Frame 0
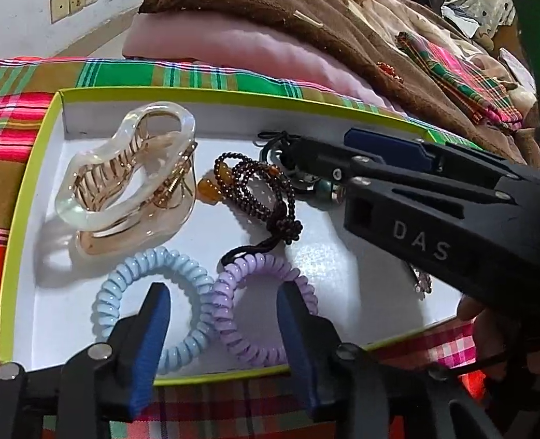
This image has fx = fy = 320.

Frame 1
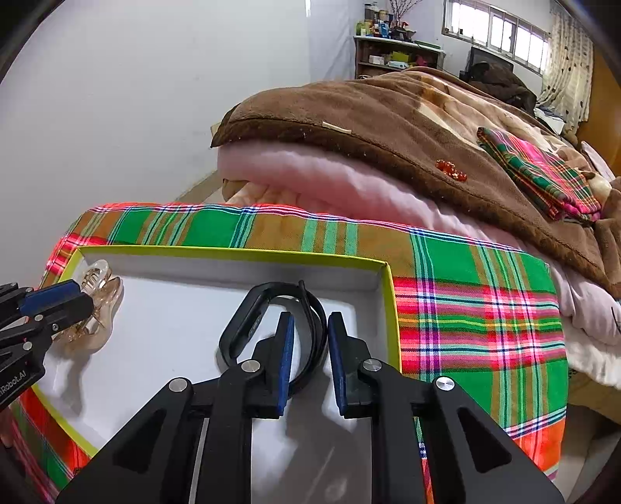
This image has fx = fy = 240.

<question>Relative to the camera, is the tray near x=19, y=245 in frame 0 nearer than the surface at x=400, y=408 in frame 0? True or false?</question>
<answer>False.</answer>
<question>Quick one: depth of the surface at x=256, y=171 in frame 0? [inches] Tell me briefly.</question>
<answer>Looks like 7.2 in.</answer>
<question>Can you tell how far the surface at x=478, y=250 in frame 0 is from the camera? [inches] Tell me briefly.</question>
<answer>Depth: 2.9 in.</answer>
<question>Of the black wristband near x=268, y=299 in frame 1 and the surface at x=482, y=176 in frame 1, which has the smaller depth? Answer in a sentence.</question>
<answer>The black wristband near x=268, y=299 in frame 1 is nearer.</answer>
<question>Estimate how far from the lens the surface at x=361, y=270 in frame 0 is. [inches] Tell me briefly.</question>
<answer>Approximately 7.1 in.</answer>
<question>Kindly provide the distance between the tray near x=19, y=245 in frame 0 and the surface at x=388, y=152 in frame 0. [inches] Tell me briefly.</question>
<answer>~7.5 in</answer>
